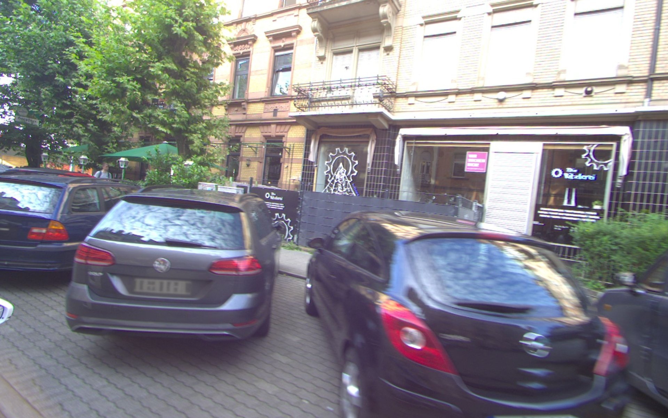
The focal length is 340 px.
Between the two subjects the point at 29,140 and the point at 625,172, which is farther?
the point at 29,140

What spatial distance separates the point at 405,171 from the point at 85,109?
542 inches

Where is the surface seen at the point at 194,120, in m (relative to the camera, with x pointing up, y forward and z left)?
(3.46, 12.66, 5.20)

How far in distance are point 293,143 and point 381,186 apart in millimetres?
4354

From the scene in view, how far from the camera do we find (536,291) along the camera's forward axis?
219 centimetres

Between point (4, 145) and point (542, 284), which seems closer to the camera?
point (542, 284)

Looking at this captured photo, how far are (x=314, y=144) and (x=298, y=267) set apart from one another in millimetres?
7137

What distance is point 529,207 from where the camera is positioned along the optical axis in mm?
9711

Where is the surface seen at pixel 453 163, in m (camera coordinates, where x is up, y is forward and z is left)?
(2.42, 15.66, -5.38)

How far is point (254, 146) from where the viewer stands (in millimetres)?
15168

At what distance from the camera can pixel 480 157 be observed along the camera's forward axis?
10.5 m

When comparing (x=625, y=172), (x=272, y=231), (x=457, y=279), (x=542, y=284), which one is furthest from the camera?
(x=625, y=172)

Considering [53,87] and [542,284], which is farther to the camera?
[53,87]

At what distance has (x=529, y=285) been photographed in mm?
2256

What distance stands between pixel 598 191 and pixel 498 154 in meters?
6.28

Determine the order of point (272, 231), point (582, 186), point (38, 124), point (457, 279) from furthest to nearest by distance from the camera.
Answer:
point (38, 124) → point (582, 186) → point (272, 231) → point (457, 279)

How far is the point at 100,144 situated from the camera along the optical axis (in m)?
16.2

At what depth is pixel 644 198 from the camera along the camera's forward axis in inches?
330

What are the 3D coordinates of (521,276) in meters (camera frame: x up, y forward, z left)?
(-0.37, 2.29, -1.23)

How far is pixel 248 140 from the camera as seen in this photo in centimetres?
1537

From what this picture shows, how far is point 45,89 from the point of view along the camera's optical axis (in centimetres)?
1394

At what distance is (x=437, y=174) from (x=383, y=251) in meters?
14.2

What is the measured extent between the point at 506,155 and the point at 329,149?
6.85 metres
